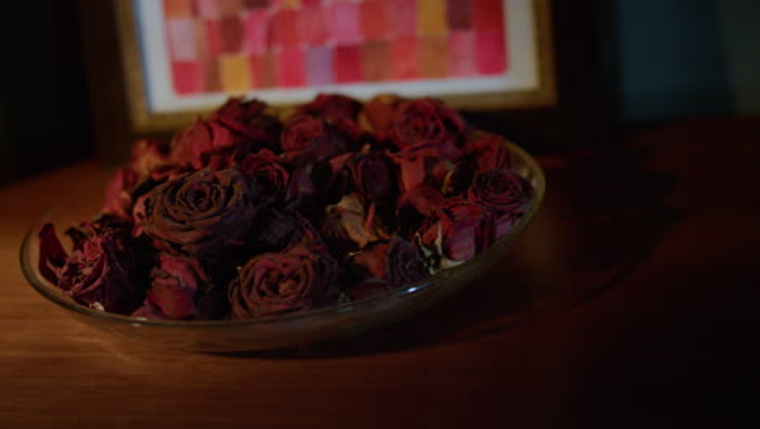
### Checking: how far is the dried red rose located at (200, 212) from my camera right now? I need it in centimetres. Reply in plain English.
Seen from the camera, the dried red rose located at (200, 212) lies at a depth of 53.8 cm.

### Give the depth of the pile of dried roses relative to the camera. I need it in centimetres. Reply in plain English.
The estimated depth of the pile of dried roses from the camera is 57.4 cm.

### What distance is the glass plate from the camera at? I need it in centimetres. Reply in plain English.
The camera sees the glass plate at a depth of 52.8 cm.

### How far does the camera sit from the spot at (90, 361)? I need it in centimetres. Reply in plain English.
From where the picture was taken, the spot at (90, 361) is about 58.2 cm away.

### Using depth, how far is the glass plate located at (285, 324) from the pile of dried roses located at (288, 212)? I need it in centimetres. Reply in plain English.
The 3D distance between the glass plate located at (285, 324) and the pile of dried roses located at (288, 212) comes to 6.7 cm.

